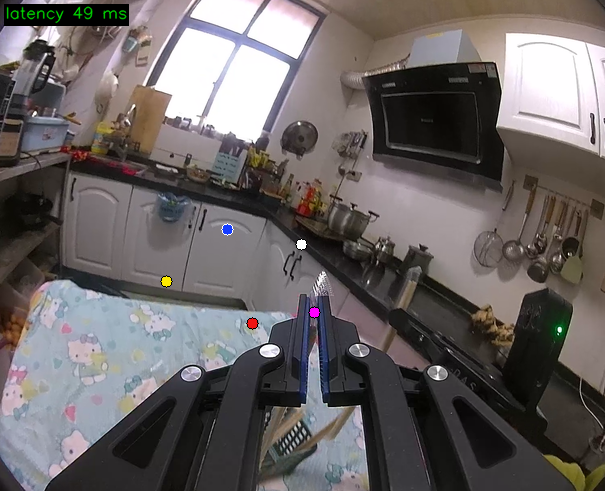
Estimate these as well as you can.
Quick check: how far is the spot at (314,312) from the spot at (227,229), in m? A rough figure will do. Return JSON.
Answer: {"result_m": 1.4}
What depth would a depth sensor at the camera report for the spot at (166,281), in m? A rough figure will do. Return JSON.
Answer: {"result_m": 1.4}
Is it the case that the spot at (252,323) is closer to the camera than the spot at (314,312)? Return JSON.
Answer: {"result": false}
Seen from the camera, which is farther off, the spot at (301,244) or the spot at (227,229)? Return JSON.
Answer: {"result": "spot at (227,229)"}
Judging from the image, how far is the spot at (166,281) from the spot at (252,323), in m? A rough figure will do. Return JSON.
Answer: {"result_m": 1.0}
